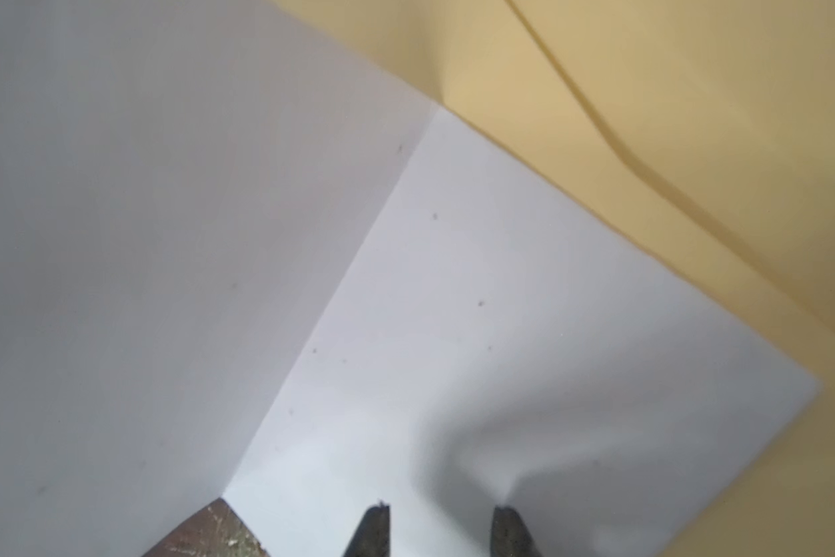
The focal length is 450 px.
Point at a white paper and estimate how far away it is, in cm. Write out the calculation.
Pixel: (515, 365)
Endpoints: (323, 316), (654, 555)
Size in the image = sqrt((654 - 323)^2 + (555 - 316)^2) = 408 px
Actual size: about 9.0 cm
Distance = focal length * actual size / size in the image = 450 * 9.0 / 408 = 9.9 cm
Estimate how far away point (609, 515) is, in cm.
9.3
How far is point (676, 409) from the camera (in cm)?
8.6
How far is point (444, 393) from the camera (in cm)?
10.8
